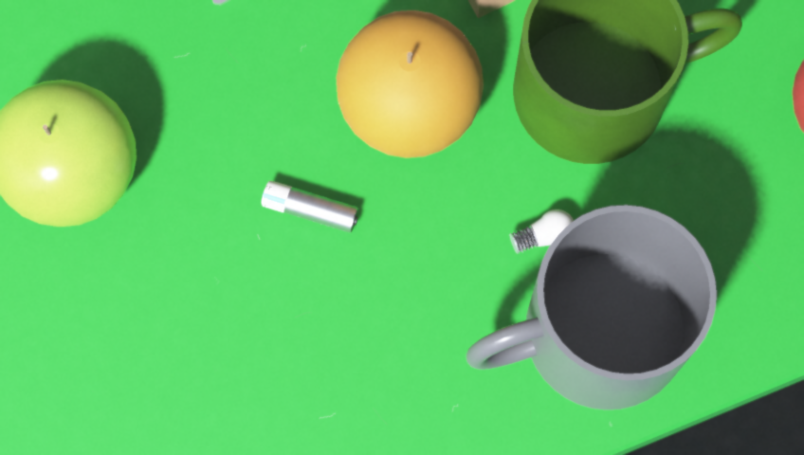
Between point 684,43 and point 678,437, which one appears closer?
point 684,43

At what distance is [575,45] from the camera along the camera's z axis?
0.98 metres

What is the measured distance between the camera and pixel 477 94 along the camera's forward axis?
93.0 centimetres

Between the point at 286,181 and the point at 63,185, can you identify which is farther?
the point at 286,181

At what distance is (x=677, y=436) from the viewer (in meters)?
1.68

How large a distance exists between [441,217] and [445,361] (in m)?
0.08

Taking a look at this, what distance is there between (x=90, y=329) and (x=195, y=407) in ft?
0.23

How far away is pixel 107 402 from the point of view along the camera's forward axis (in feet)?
3.08

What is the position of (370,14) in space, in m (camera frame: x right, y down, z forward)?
(-0.017, -0.117, 0.993)

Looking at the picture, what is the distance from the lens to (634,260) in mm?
953

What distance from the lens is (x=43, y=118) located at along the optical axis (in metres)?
0.91

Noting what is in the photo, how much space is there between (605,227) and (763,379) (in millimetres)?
125

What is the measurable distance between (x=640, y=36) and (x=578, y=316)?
157 millimetres

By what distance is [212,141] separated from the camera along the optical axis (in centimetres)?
97.4

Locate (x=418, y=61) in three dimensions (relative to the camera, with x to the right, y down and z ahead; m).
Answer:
(0.008, -0.084, 0.911)

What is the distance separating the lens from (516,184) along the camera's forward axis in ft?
3.17

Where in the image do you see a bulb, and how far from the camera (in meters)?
(540, 230), 0.944 meters

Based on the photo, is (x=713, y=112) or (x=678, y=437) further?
(x=678, y=437)
